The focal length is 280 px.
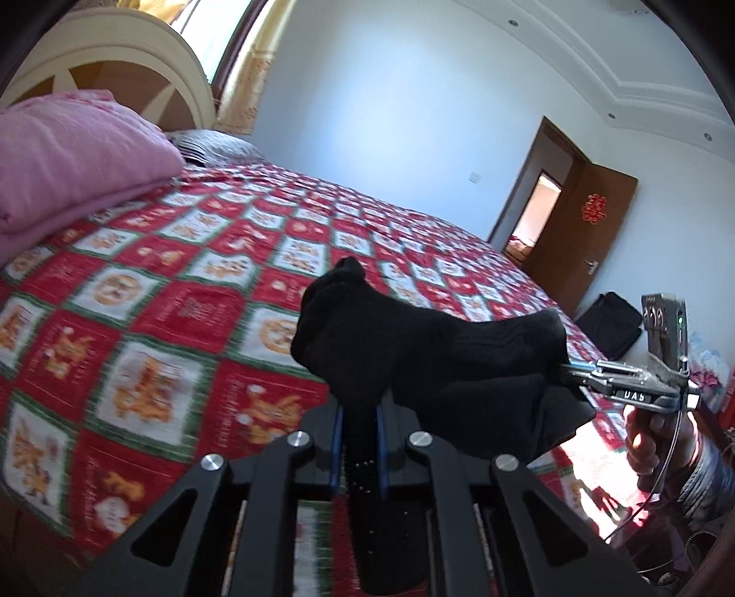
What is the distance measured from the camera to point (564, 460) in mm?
254

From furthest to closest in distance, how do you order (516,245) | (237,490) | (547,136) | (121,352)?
(516,245), (547,136), (121,352), (237,490)

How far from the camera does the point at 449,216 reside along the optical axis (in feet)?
7.902

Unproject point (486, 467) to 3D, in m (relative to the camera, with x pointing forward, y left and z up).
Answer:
(0.068, -0.038, -0.045)

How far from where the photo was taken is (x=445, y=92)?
176.1cm

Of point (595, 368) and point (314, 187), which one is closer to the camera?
point (595, 368)

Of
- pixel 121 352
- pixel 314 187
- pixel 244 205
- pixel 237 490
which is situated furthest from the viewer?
pixel 314 187

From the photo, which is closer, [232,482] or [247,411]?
[232,482]

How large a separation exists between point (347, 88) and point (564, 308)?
283.3 cm

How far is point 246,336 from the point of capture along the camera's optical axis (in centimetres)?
24.1

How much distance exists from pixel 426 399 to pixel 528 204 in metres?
5.032

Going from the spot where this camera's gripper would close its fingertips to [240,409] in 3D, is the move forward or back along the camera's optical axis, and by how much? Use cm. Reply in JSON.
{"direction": "forward", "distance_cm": 5.3}

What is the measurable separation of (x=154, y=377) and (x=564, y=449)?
1.519 feet

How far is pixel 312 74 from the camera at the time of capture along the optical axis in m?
1.615

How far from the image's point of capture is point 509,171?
7.118 feet

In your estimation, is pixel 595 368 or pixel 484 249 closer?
pixel 595 368

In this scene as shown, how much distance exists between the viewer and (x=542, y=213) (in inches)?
145.25

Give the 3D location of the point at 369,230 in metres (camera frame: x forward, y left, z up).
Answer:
(0.697, -0.027, 0.212)

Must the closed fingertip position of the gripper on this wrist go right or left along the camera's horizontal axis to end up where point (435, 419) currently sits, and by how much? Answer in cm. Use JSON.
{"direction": "right", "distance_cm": 3.7}

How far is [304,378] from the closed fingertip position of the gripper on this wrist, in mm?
112

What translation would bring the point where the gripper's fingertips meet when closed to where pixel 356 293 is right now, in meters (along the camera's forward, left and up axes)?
(0.008, 0.001, 0.045)

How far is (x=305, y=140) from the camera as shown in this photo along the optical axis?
1.940 m

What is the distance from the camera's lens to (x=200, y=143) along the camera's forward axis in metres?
0.783

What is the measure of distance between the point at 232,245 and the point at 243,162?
908 mm

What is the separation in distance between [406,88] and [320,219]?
2.024 metres

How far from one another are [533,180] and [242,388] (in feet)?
16.552

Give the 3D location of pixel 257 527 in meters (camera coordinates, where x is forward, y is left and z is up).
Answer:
(0.045, 0.022, -0.046)
